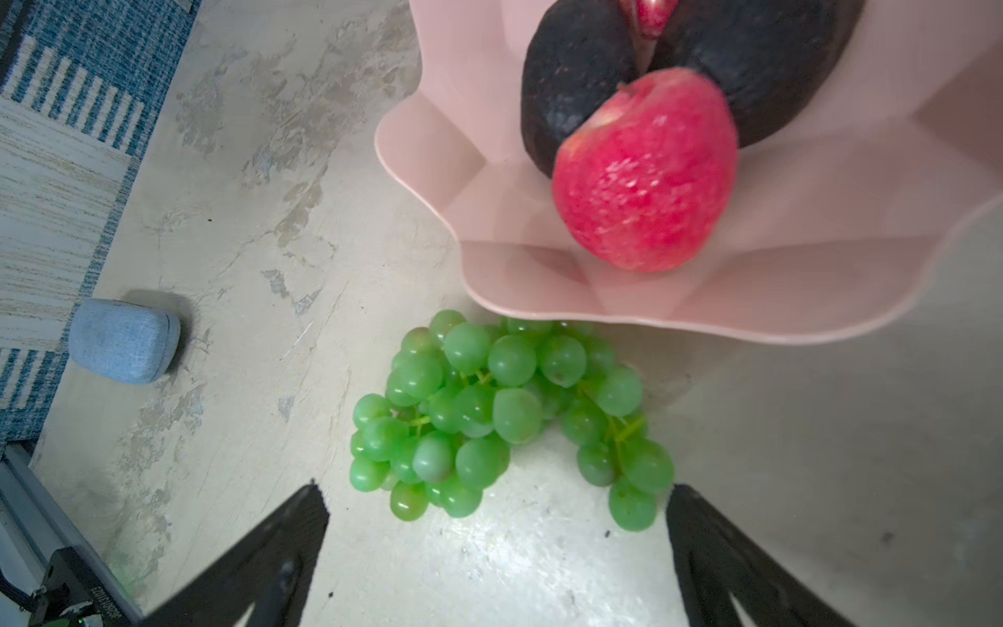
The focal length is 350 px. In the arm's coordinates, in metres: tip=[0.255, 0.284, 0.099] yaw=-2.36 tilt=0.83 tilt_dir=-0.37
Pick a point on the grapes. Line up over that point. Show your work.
Grapes: at (488, 413)
Where the gripper would land: (564, 467)
Error right in the picture: about -0.012 m
Error up in the picture: about 0.023 m
Picture right, in the arm's axes = (cos(yaw), sin(yaw)) = (cos(-2.36), sin(-2.36)) = (-0.710, -0.704)
Picture up, in the arm's axes = (-sin(yaw), cos(yaw)) = (0.704, -0.710)
Move = error right * picture right + error up * picture up = -0.012 * (-0.710, -0.704) + 0.023 * (0.704, -0.710) = (0.025, -0.008) m
New position = tip + move = (0.255, 0.284) + (0.025, -0.008) = (0.280, 0.276) m
Distance to move = sqrt(0.025^2 + (-0.008)^2) = 0.026 m
Lined up before the move (within 0.02 m)? 0.026 >= 0.02, so no
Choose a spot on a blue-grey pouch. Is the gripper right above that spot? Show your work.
Blue-grey pouch: at (125, 343)
Where the gripper would land: (564, 467)
Error right in the picture: about -0.351 m
Error up in the picture: about 0.078 m
Picture right, in the arm's axes = (cos(yaw), sin(yaw)) = (cos(-2.36), sin(-2.36)) = (-0.710, -0.704)
Picture up, in the arm's axes = (-sin(yaw), cos(yaw)) = (0.704, -0.710)
Move = error right * picture right + error up * picture up = -0.351 * (-0.710, -0.704) + 0.078 * (0.704, -0.710) = (0.304, 0.192) m
New position = tip + move = (0.255, 0.284) + (0.304, 0.192) = (0.559, 0.476) m
Distance to move = sqrt(0.304^2 + 0.192^2) = 0.360 m
Lined up (within 0.02 m)? 0.360 >= 0.02, so no
